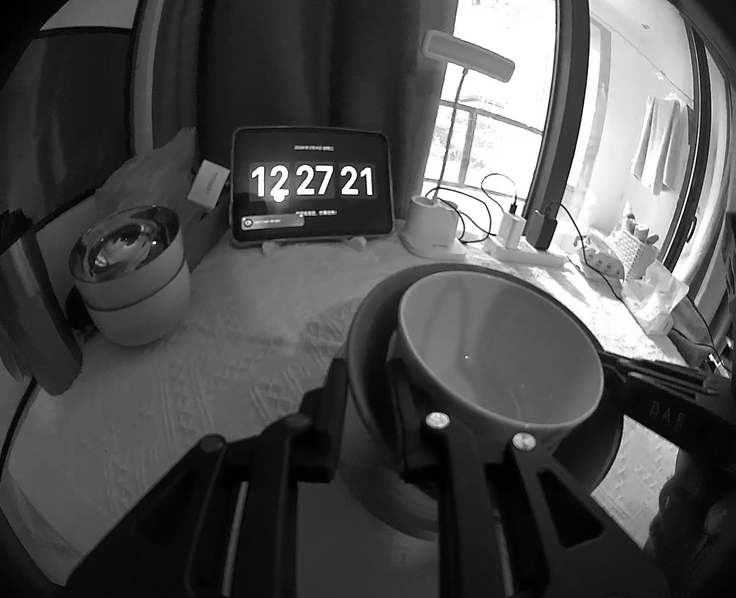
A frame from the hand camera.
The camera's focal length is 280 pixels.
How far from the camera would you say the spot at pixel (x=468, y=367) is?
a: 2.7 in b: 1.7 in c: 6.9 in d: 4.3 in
c

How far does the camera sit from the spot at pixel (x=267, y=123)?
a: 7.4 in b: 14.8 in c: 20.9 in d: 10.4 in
b

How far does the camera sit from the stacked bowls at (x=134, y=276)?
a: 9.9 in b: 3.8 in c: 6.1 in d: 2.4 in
c

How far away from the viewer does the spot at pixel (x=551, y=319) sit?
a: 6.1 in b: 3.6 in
a

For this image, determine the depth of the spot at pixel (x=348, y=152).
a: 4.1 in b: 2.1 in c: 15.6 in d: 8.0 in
c

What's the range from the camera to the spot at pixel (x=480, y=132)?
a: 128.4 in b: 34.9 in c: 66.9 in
c

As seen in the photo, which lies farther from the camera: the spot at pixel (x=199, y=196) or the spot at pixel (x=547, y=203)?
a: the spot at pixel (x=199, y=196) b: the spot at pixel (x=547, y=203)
b

